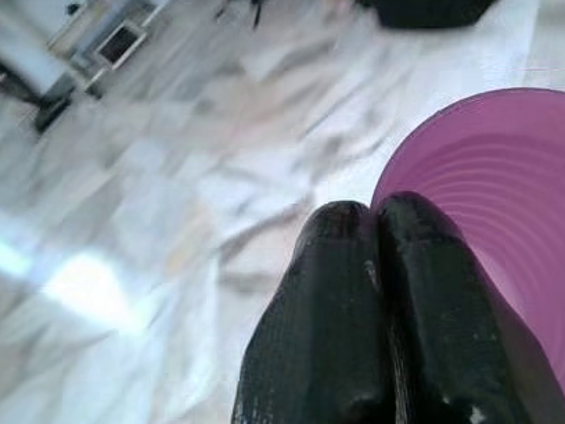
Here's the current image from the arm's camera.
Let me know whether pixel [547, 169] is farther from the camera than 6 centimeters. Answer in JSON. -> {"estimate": true}
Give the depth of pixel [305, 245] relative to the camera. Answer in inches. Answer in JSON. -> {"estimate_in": 3.0}
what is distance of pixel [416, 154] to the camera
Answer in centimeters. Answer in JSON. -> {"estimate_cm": 12.9}
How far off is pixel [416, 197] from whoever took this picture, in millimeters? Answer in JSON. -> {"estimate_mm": 90}
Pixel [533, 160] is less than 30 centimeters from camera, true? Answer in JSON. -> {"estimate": true}
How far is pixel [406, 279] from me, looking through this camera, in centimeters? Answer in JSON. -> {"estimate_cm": 7.0}
